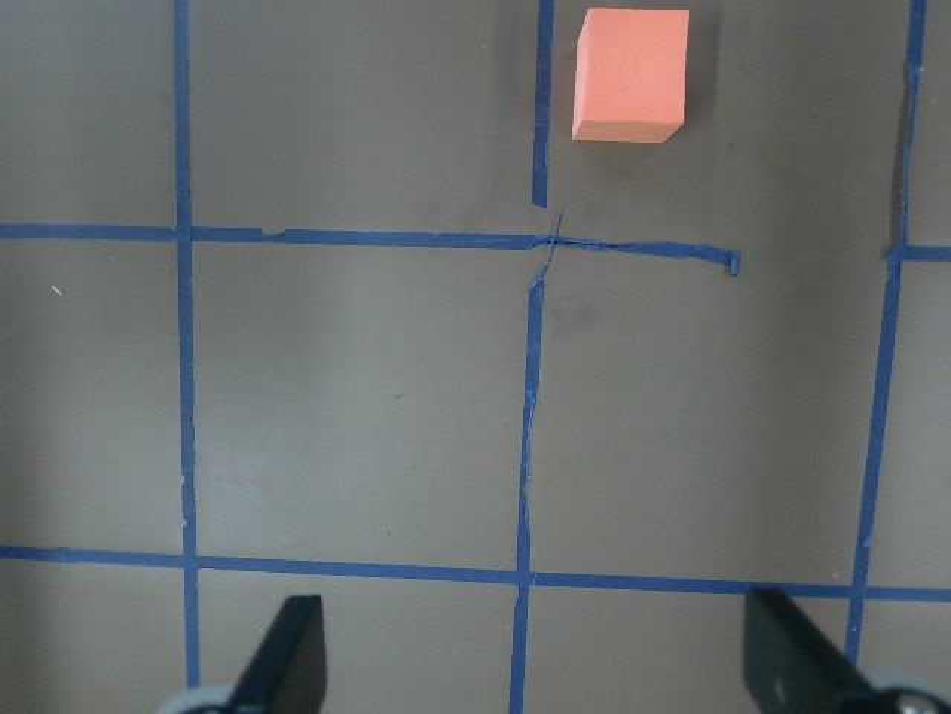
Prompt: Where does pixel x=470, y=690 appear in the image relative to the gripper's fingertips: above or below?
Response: In the image, pixel x=470, y=690 is below the gripper's fingertips.

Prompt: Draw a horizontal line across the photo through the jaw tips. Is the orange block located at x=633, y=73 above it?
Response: Yes.

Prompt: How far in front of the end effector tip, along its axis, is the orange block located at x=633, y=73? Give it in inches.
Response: Around 10.1 in forward.

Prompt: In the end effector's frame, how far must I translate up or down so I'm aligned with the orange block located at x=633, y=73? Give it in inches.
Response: Move the gripper 7.6 in up.

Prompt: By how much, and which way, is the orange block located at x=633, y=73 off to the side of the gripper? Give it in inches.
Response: I'd say 3.0 in right.

